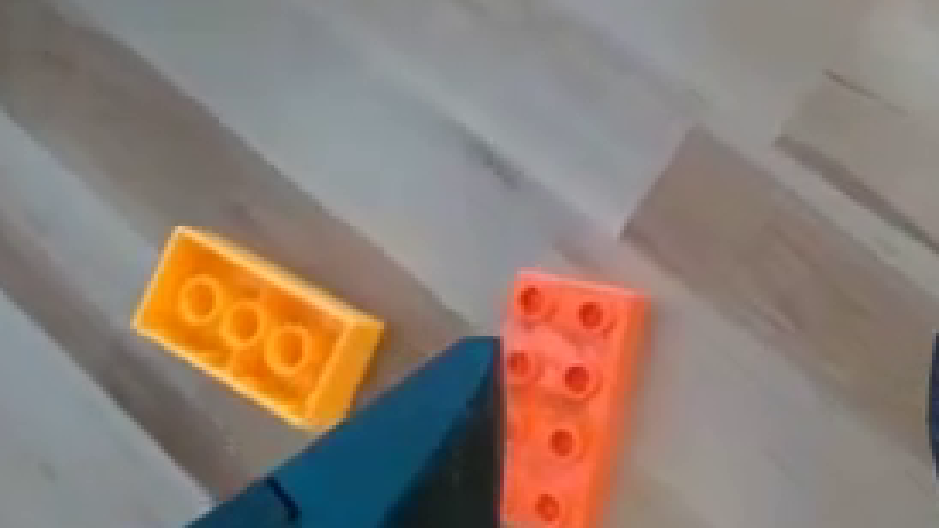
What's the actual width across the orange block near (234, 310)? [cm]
3.5 cm

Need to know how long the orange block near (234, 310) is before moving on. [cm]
6.7 cm

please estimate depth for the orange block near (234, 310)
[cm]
30.5 cm

